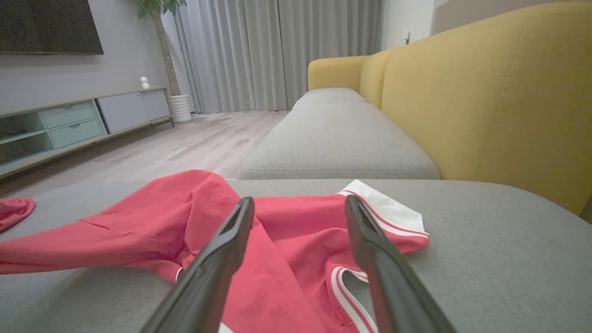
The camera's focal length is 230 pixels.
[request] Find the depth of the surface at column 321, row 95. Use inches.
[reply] 78.7 in.
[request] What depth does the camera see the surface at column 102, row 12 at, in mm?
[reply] 2271 mm.
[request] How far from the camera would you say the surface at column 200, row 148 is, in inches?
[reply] 81.5 in.
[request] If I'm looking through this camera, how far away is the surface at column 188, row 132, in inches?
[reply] 108.0 in.
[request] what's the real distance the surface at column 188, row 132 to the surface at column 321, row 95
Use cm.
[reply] 171.0 cm.
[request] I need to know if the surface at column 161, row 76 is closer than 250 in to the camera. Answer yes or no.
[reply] Yes.
